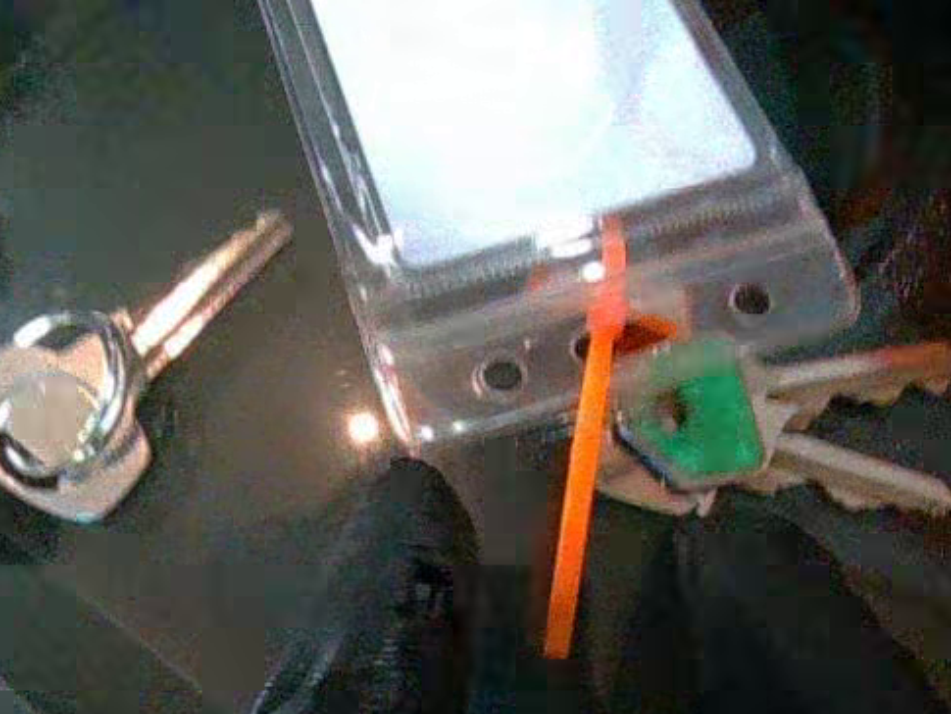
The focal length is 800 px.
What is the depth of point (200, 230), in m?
0.12
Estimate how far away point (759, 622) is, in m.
0.08
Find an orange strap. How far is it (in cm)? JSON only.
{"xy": [608, 308], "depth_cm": 10.3}
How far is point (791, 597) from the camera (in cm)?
8.2
